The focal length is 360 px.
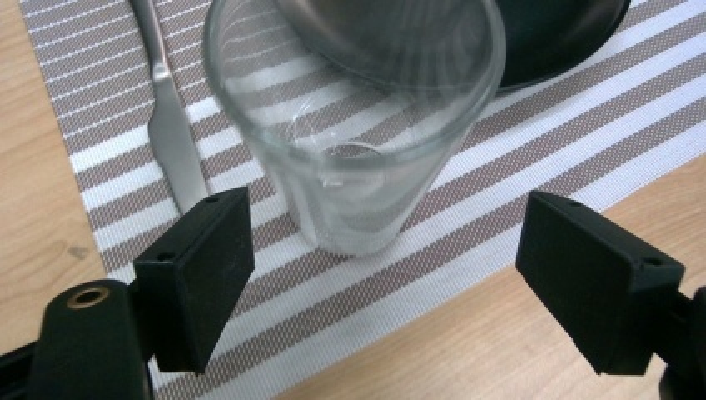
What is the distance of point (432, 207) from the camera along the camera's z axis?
17.8 cm

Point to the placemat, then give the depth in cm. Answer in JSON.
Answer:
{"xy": [515, 125], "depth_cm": 19.2}

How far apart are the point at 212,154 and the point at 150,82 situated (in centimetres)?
5.7

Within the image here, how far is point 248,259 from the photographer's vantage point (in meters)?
0.10

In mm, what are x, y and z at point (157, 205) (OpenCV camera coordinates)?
(-96, 3, 177)

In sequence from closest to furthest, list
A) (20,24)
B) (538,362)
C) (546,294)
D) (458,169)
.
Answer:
(546,294) → (538,362) → (458,169) → (20,24)

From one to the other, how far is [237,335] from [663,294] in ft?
0.49

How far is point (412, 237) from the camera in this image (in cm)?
17.3

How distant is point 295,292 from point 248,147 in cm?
7.8

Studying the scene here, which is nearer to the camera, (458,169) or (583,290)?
(583,290)

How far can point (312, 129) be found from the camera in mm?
190

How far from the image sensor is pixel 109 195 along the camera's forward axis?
178mm

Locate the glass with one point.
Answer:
(353, 125)

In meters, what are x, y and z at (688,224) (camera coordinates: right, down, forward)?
(0.165, 0.012, 0.176)

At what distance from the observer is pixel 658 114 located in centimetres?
19.4

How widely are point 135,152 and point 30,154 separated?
5.4 centimetres

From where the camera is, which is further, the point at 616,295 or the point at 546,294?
the point at 546,294

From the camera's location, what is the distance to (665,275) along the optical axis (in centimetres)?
6.5

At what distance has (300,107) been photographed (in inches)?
7.63
